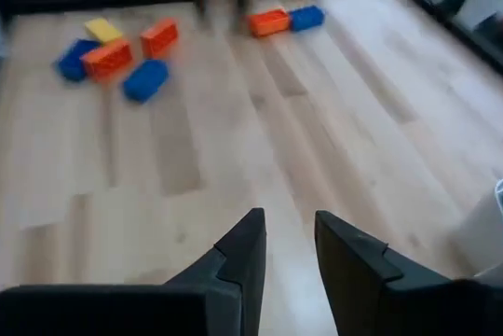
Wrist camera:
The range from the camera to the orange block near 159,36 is 17.6 inches.
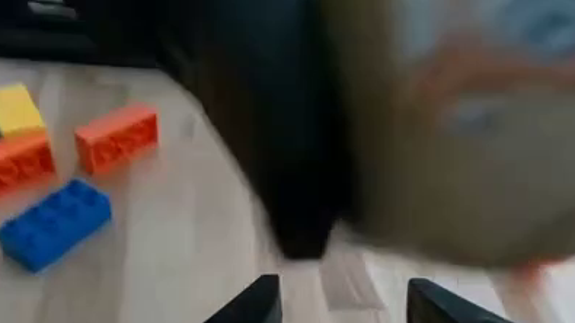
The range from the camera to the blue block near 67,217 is 12.0 inches.
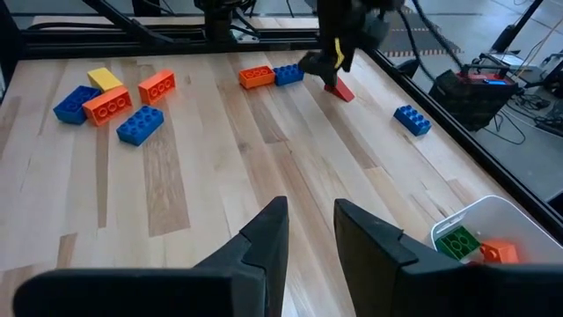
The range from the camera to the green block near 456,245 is 13.9 inches.
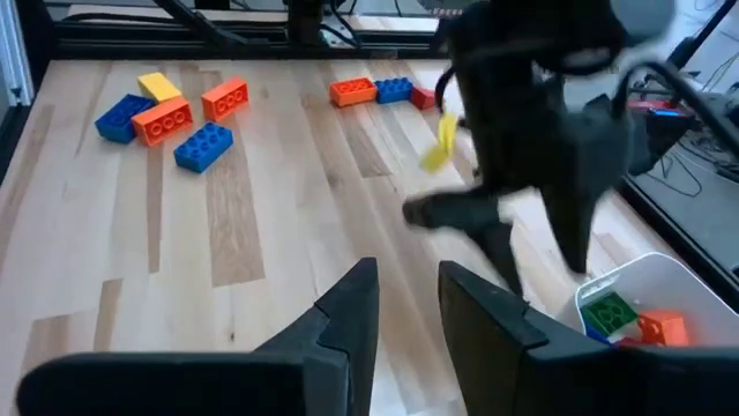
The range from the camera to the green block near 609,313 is 13.9 inches.
